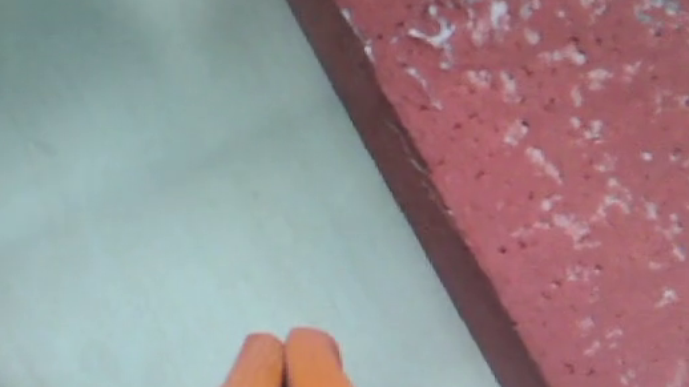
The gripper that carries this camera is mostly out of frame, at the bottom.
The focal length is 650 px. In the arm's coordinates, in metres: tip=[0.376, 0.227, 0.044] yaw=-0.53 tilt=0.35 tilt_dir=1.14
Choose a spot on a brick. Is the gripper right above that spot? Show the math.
Brick: at (519, 64)
Spot straight below the gripper: (293, 319)
Offset right in the image ≈ 0.046 m
Offset up in the image ≈ 0.063 m
Image right, in the arm's axes = (cos(yaw), sin(yaw)) = (cos(-0.53), sin(-0.53)) = (0.863, -0.506)
Image up, in the arm's axes = (-sin(yaw), cos(yaw)) = (0.506, 0.863)
Move = offset right × image right + offset up × image up = 0.046 × (0.863, -0.506) + 0.063 × (0.506, 0.863) = (0.072, 0.031) m
New position = tip + move = (0.376, 0.227) + (0.072, 0.031) = (0.448, 0.258) m
Length of the move = √(0.072² + 0.031²) = 0.078 m
Lined up (within 0.02 m)? 0.078 ≥ 0.02, so no
